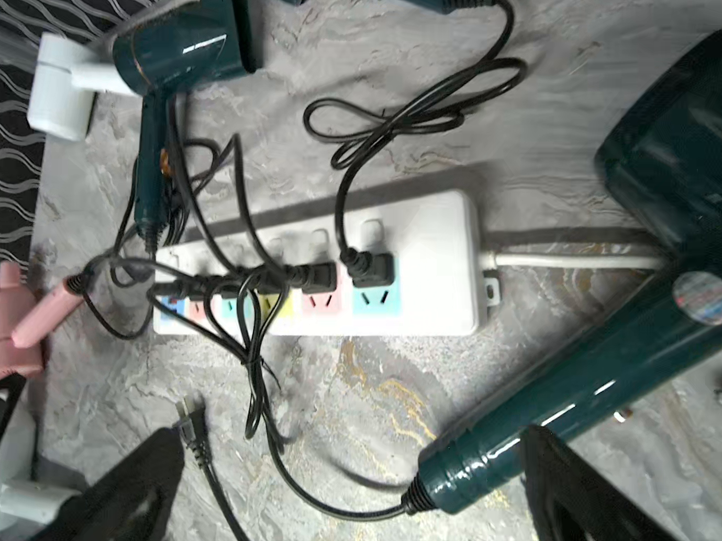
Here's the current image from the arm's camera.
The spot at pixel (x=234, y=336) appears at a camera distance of 281 millimetres.
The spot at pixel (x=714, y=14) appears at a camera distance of 172 millimetres.
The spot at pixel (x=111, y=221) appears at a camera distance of 441 millimetres.
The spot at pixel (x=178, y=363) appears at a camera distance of 355 millimetres.
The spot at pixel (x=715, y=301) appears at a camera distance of 136 millimetres.
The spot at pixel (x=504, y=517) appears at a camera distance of 209 millimetres.
